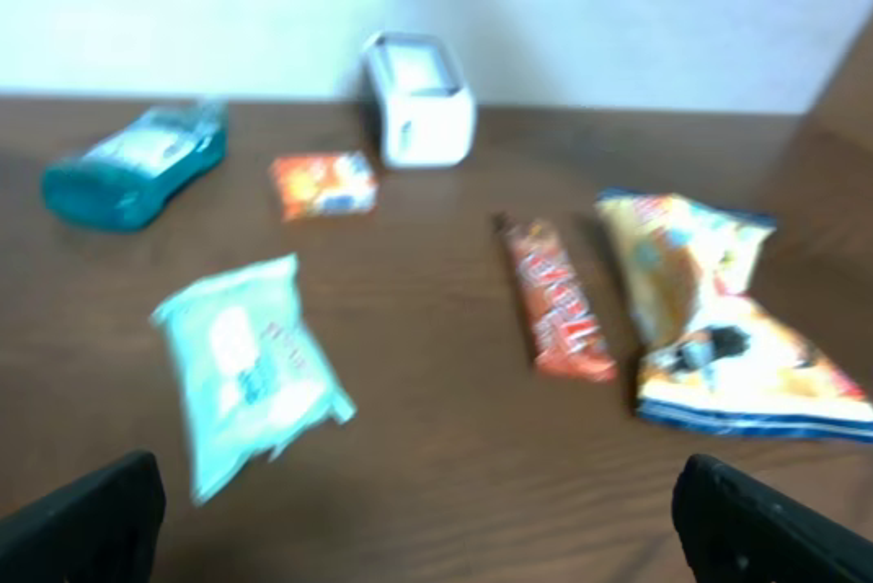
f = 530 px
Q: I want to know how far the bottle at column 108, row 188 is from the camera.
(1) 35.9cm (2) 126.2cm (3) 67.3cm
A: (1)
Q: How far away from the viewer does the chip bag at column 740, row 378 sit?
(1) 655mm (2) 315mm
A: (2)
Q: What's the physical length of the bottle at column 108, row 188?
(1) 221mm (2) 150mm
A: (2)
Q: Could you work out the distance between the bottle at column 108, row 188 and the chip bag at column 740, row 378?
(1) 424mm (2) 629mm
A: (1)
